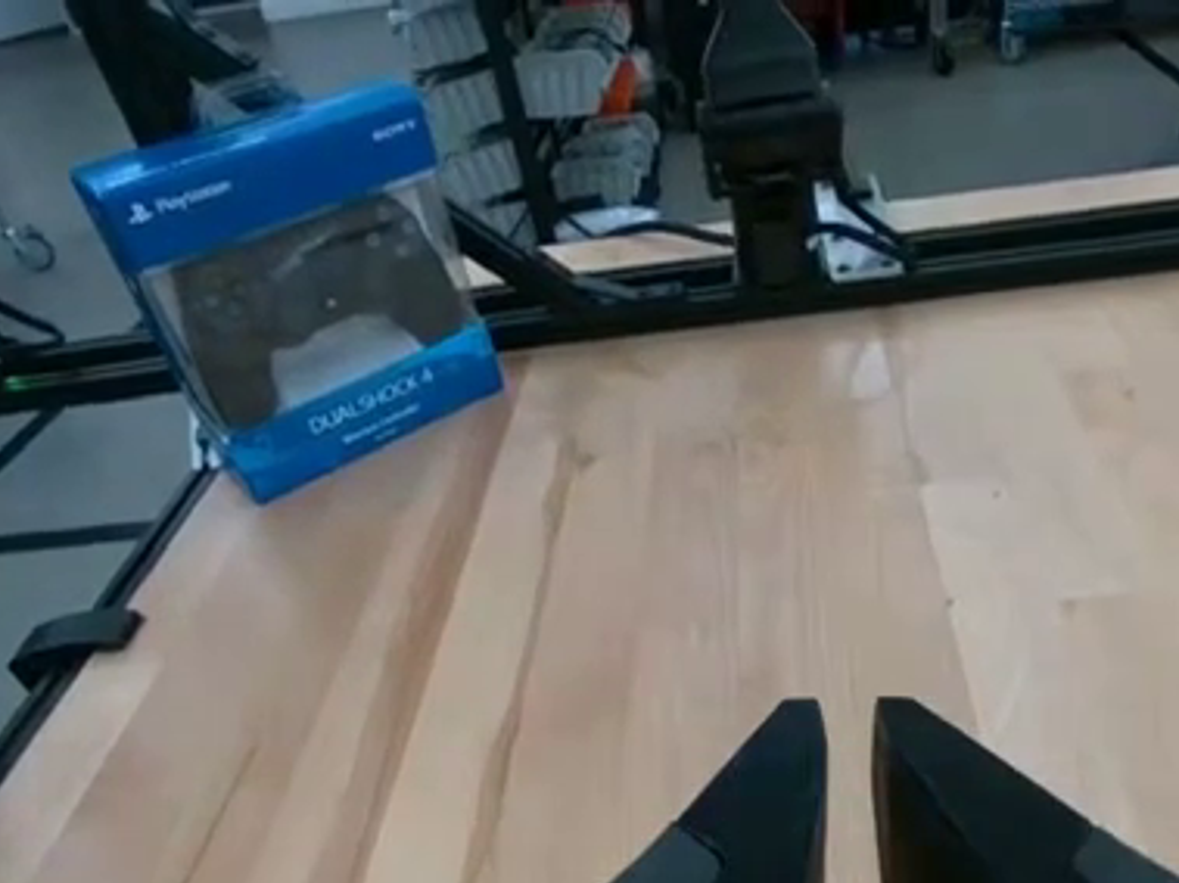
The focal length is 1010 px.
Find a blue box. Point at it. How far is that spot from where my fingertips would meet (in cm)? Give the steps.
Where the fingertips would meet: at (839, 735), depth ≈ 10.9 cm
Blue box: at (275, 219), depth ≈ 51.4 cm
Ahead = object depth − fingertip depth = 51.4 − 10.9 = 40.5 cm
Right of the fingertips ≈ -25.1 cm
Down from the fingertips ≈ -19.7 cm
Total distance = √(ahead² + right² + down²) = √(40.5² + (-25.1)² + (-19.7)²) = 51.6 cm
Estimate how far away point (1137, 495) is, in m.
0.48
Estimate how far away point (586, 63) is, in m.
2.52
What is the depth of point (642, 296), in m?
0.67
